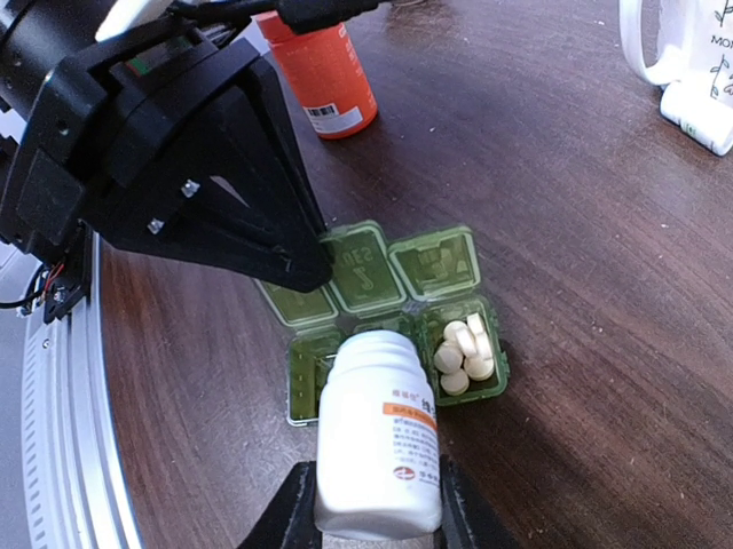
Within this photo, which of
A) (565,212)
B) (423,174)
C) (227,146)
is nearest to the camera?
(227,146)

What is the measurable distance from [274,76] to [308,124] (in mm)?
204

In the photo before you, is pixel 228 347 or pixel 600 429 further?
pixel 228 347

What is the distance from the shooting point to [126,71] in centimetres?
6.5

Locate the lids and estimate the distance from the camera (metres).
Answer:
(364, 272), 0.143 metres

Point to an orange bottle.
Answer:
(321, 73)

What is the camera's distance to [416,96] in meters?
0.284

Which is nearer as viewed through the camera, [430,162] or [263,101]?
[263,101]

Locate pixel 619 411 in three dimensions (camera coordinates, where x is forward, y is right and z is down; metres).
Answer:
(0.124, 0.096, 0.055)

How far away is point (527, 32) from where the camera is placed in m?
0.302

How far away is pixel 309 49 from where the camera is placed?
21.8cm

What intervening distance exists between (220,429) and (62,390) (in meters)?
0.176

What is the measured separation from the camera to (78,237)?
33.6 centimetres

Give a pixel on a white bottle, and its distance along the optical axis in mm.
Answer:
[378,424], 84 mm

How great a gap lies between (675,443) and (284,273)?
0.536ft

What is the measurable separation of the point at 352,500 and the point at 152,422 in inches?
6.91

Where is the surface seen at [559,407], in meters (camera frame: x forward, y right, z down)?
(0.134, 0.073, 0.053)

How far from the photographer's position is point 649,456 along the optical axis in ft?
0.360

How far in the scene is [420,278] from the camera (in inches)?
5.43

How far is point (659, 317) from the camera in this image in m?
0.137
